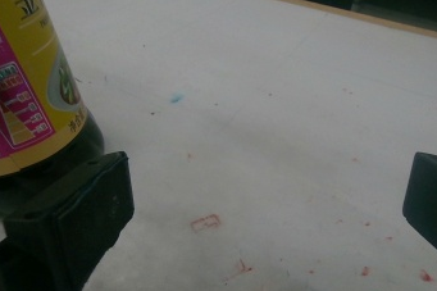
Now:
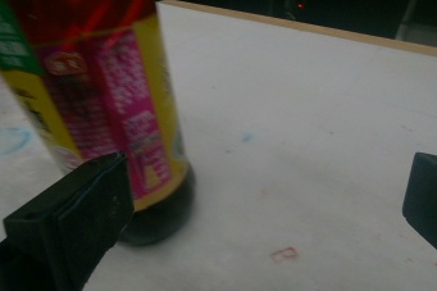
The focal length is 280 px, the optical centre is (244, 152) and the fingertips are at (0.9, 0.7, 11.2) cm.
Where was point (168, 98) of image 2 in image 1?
[30, 19]
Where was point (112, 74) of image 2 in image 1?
out of view
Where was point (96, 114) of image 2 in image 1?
out of view
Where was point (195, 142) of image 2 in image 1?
[115, 103]
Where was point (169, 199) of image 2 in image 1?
[51, 160]
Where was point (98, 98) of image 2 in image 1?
out of view
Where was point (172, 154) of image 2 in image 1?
[49, 100]
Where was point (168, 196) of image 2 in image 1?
[50, 157]
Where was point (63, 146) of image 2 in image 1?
out of view
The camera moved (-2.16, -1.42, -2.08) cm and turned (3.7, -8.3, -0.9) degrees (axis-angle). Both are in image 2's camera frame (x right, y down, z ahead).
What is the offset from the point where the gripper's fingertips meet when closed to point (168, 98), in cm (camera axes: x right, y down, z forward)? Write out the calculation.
Match in image 1: (30, 19)
Lens distortion: small
With the camera's turn undone = (30, 19) rotated by (-3.7, 8.3, 0.9) degrees = (94, 49)
Parallax in x = 94 - 168 = -74 px
Pixels from centre = 94 - 244 = -150 px
Depth = (focal length * move right - pixels from centre * move ahead) / parallax = (280 * (-2.16) - (-150) * (-2.08)) / (-74) = (-604.8 - 312) / (-74) = -916.8 / (-74) = 12.4 cm
Right of the camera = (x - centre x) * depth / focal length = (168 - 244) * 12.4 / 280 = -3.4 cm
Down from the camera = (y - centre y) * depth / focal length = (98 - 152) * 12.4 / 280 = -2.4 cm
Offset = (right, down, depth) - fingertips = (-3.4, -2.4, 12.4) - (0.9, 0.7, 11.2) = (-4.3, -3.1, 1.2) cm
Between the fingers? no
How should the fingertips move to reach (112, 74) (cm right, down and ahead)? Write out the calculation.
Match in image 1: out of view, so can't triangulate
Depth by eye: about 9.6 cm
Right of the camera = (x - centre x) * depth / focal length = (112 - 244) * 9.6 / 280 = -4.5 cm
Down from the camera = (y - centre y) * depth / focal length = (74 - 152) * 9.6 / 280 = -2.7 cm
Offset = (right, down, depth) - fingertips = (-4.5, -2.7, 9.6) - (0.9, 0.7, 11.2) = (-5.4, -3.4, -1.6) cm
Between the fingers? no
